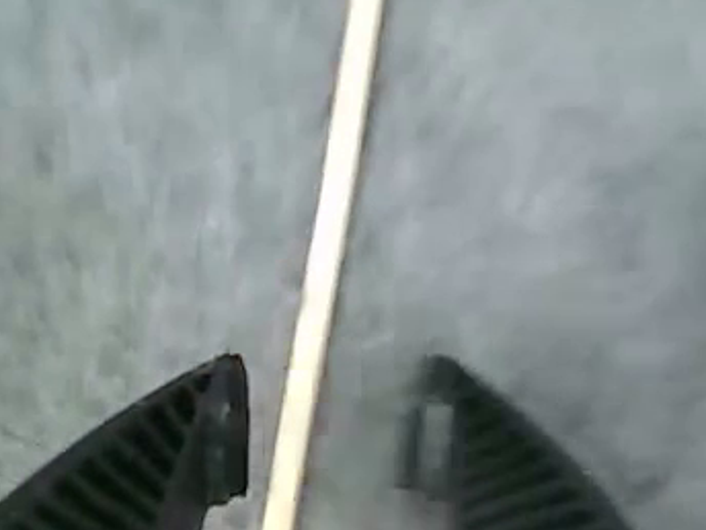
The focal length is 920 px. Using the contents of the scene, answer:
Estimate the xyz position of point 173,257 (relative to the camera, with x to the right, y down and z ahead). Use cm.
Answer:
(-3.2, -0.1, 16.5)

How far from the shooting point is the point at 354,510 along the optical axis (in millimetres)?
171

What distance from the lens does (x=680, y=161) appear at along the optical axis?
0.583 ft

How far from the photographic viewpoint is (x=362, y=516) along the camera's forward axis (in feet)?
0.56

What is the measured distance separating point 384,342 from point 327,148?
0.121ft

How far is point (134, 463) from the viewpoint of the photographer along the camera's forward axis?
10.8 cm

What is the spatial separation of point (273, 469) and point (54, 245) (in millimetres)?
56

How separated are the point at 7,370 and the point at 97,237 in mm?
28

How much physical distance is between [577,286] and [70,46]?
0.10 m

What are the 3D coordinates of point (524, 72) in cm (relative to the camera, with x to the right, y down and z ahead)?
(3.2, -3.6, 17.3)

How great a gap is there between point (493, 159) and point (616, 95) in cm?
2.7

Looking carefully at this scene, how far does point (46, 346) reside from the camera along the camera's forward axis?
162 millimetres

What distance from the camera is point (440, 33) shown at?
6.73 inches

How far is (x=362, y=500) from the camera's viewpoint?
0.562ft

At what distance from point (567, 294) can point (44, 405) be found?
9.7 centimetres

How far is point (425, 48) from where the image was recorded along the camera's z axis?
0.560ft

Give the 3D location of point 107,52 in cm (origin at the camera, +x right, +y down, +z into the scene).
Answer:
(-4.4, -3.8, 16.2)

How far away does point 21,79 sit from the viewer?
0.526 ft
